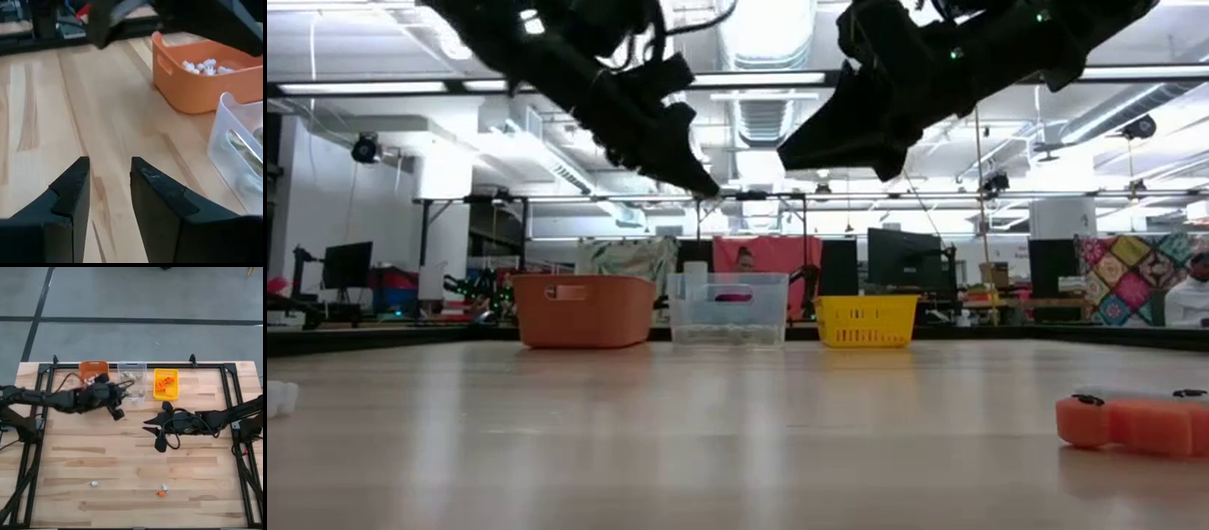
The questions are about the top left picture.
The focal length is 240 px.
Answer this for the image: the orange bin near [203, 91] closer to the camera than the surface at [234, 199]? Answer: No
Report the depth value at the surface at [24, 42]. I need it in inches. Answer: 19.0 in or so.
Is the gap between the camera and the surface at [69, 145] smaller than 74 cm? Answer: Yes
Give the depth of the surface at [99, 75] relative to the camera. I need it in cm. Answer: 44.4 cm, roughly.
